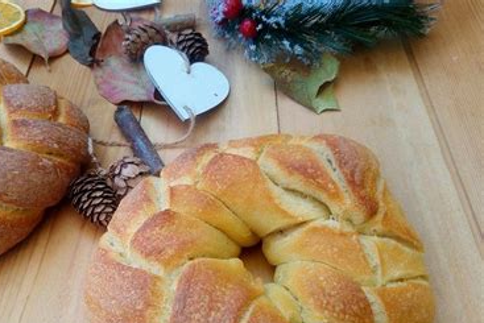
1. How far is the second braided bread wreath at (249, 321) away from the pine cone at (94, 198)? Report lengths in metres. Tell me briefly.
Close to 0.175 m.
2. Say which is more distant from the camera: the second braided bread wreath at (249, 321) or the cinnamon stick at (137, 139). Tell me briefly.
That would be the cinnamon stick.
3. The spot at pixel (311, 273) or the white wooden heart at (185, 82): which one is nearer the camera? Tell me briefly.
the spot at pixel (311, 273)
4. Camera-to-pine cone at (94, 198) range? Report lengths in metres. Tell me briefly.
0.648 m, roughly.
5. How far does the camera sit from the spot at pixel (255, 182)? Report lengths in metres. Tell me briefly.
The spot at pixel (255, 182) sits about 0.586 m away.
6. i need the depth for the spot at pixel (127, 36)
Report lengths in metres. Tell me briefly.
0.750 m or so.
